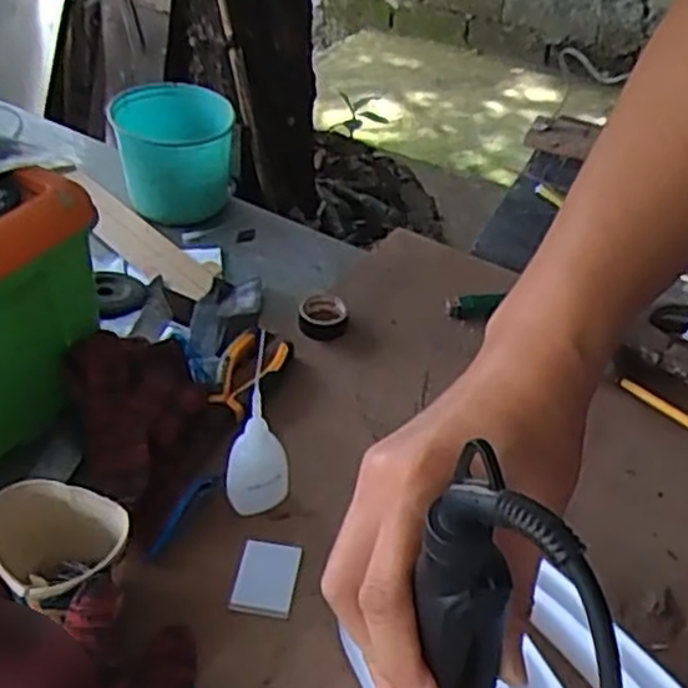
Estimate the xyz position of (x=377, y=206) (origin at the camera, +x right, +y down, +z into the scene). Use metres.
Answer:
(0.082, -0.342, 2.054)

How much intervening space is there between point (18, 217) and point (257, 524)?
0.26 metres

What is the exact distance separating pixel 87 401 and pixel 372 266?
1.075ft

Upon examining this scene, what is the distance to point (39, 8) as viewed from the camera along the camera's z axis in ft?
5.34

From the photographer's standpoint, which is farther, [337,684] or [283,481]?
[283,481]

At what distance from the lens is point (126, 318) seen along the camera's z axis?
745mm

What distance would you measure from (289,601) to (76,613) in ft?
0.49

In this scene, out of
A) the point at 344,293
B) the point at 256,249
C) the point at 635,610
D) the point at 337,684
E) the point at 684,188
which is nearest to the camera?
the point at 684,188

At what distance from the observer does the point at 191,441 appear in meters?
0.61

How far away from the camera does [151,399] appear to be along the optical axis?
61.8 cm

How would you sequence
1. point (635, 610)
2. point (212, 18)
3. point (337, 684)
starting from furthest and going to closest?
1. point (212, 18)
2. point (635, 610)
3. point (337, 684)

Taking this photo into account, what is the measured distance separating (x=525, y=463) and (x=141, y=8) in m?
1.51

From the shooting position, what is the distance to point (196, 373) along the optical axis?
2.243ft

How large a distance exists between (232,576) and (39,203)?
0.935 ft

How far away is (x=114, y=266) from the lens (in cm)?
81.9

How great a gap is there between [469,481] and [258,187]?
5.247 ft

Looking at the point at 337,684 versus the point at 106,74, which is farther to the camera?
the point at 106,74

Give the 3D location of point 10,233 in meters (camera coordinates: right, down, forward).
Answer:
(-0.220, -0.073, 0.549)

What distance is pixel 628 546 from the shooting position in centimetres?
59.4

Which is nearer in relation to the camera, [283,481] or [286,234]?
[283,481]

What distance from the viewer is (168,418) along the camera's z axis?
0.61 m

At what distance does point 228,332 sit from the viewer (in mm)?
711

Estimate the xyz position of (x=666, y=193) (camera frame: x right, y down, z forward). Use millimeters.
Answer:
(142, -66, 361)
